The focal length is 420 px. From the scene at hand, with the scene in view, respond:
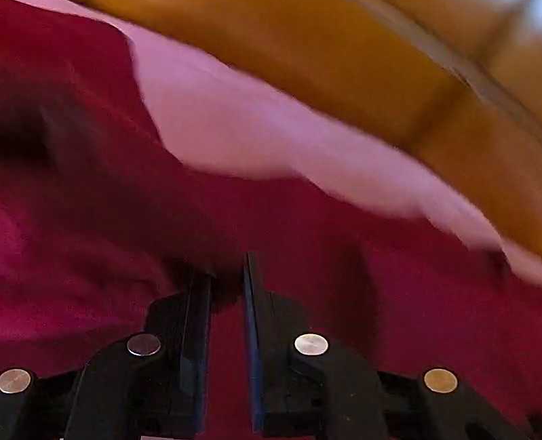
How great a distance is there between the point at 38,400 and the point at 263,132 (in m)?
0.298

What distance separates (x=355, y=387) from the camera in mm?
68

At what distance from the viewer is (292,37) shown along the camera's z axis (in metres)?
0.374

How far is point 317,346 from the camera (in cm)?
7.9

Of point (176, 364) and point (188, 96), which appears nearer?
point (176, 364)

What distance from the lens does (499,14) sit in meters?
0.342

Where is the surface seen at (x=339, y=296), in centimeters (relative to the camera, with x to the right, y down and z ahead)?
(4.1, 4.6, 24.6)

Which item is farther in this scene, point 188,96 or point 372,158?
point 372,158

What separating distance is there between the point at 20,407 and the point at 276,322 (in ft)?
0.181

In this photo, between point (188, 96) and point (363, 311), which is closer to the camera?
point (363, 311)

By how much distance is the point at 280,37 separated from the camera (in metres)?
0.375

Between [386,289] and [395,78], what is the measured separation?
23.9 cm

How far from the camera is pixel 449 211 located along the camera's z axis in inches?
17.86

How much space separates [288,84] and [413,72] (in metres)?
0.132

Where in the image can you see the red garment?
[64, 198]

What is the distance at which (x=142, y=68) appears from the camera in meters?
0.304

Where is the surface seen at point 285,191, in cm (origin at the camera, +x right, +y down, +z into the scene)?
(0.9, -1.8, 27.4)

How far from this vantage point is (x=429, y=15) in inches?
13.81
